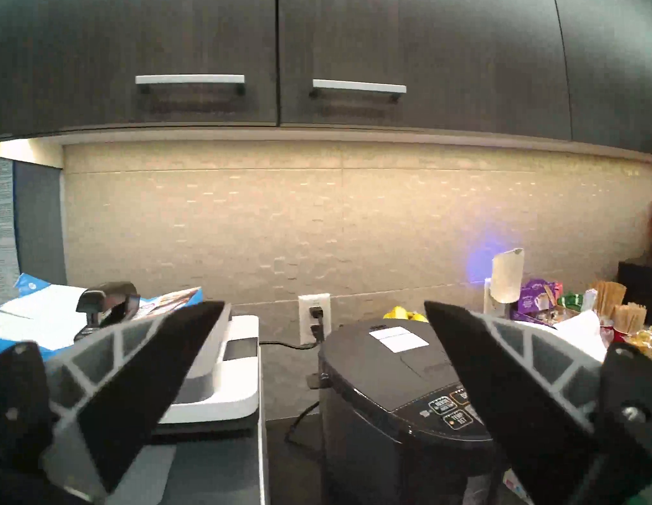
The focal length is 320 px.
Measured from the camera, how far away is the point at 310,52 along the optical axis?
0.328m

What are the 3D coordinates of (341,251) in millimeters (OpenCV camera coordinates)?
(37, 0, 747)

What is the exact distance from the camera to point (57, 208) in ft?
1.944

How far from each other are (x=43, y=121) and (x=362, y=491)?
1.797ft

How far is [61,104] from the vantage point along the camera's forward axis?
0.280 meters

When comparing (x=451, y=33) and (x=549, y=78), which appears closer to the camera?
(x=451, y=33)

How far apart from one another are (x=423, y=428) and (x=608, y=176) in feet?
3.858

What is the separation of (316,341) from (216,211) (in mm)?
372

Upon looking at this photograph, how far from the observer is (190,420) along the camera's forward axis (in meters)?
0.334

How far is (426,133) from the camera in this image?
41.7 cm

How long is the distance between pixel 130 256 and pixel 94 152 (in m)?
0.239

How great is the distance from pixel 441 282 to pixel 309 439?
19.56 inches

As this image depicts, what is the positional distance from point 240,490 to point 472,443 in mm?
231

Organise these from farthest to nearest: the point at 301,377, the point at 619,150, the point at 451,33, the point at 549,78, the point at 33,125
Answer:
the point at 301,377 > the point at 619,150 > the point at 549,78 > the point at 451,33 > the point at 33,125

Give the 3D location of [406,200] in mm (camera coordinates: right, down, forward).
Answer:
(201, -127, 763)

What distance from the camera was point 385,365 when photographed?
36.1cm

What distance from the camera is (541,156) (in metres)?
0.838

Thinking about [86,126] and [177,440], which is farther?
[177,440]

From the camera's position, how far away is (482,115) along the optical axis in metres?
0.390

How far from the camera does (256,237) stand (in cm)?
69.8

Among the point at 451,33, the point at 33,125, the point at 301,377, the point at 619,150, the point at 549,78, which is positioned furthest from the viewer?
the point at 301,377

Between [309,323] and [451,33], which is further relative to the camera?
[309,323]

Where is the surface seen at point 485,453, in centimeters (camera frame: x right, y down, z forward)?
(13.5, 17.3, 24.9)
